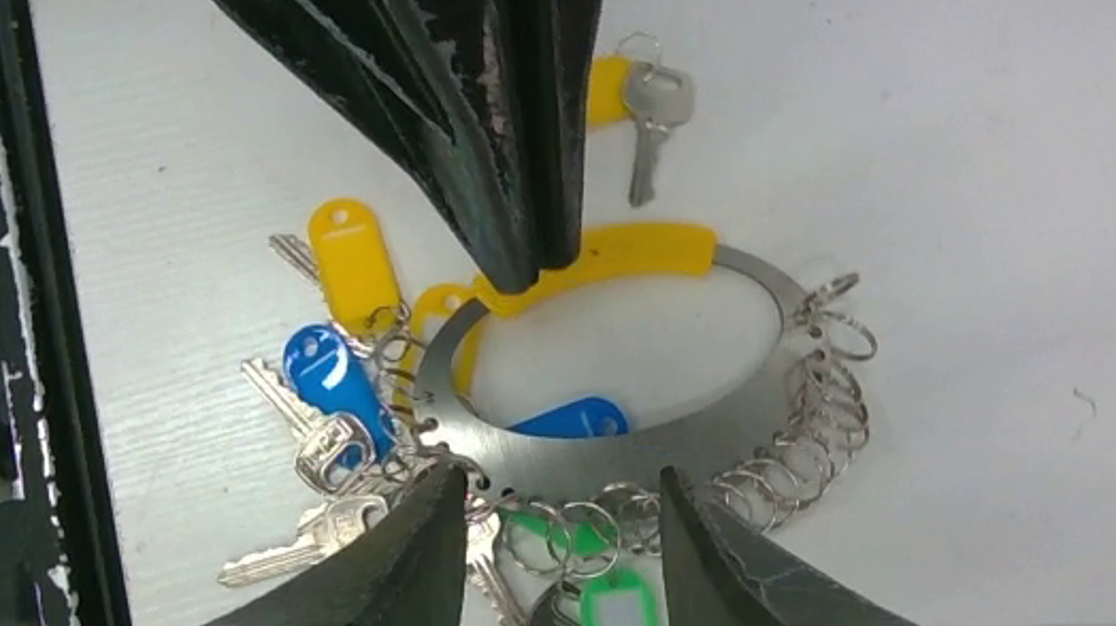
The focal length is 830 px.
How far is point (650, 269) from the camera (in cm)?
26.9
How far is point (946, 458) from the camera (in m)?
0.26
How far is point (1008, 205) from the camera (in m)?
0.28
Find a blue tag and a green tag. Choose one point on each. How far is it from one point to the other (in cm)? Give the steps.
Blue tag: at (326, 375), depth ~ 25.7 cm
Green tag: at (620, 618), depth ~ 24.5 cm
Gap across the image ~ 11.5 cm
Depth gap = 25.7 - 24.5 = 1.2 cm
Distance = sqrt(gap across the image**2 + depth gap**2) = sqrt(11.5**2 + 1.2**2) = 11.6 cm
